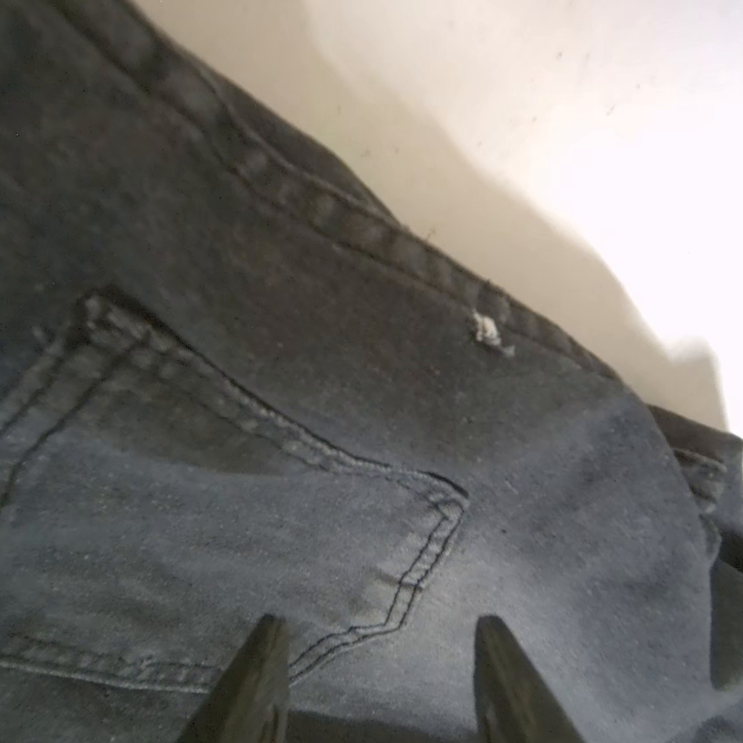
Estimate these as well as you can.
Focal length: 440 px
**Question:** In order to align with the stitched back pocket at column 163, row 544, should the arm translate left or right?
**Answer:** left

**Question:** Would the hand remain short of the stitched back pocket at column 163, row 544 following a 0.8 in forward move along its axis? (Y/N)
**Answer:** Y

